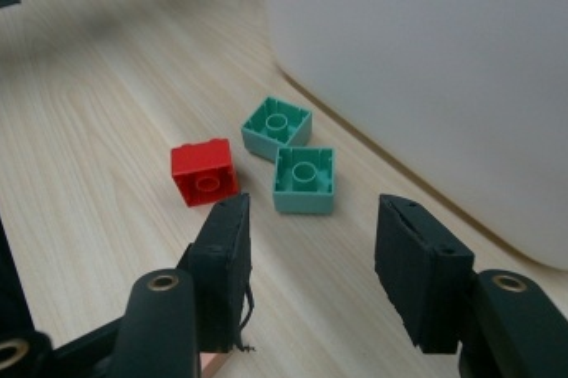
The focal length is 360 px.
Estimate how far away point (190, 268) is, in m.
0.07
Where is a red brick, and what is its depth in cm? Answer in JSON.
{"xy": [202, 170], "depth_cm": 18.5}
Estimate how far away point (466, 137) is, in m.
0.15
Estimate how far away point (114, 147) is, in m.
0.24
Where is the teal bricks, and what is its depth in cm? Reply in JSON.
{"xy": [306, 180], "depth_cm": 18.9}
